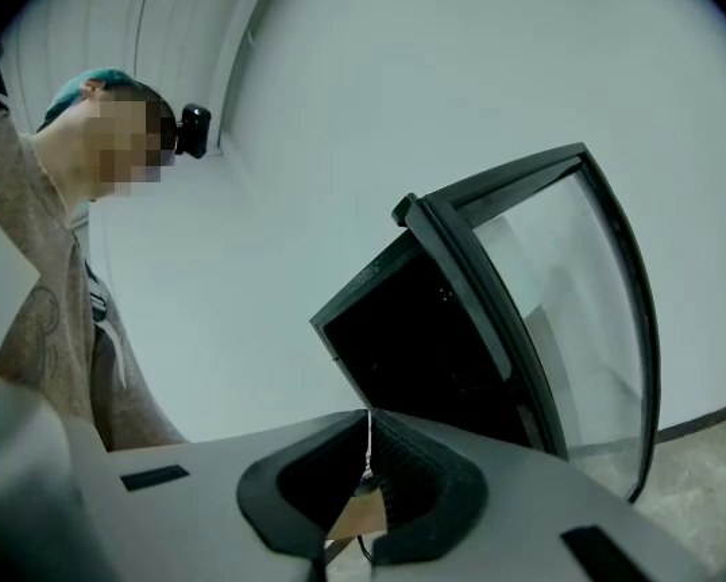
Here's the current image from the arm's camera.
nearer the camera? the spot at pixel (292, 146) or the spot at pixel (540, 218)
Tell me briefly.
The spot at pixel (540, 218).

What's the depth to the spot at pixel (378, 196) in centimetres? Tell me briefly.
Approximately 66 centimetres.

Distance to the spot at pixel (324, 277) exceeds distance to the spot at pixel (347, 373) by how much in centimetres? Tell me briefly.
Estimated 50 centimetres.

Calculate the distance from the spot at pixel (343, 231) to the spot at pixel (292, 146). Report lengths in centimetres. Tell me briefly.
Around 51 centimetres.

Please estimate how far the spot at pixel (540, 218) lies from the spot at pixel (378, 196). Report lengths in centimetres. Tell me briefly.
Around 48 centimetres.

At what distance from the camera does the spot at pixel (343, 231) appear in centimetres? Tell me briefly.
Depth: 80 centimetres.

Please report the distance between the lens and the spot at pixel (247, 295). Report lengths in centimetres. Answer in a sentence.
It's 99 centimetres away.

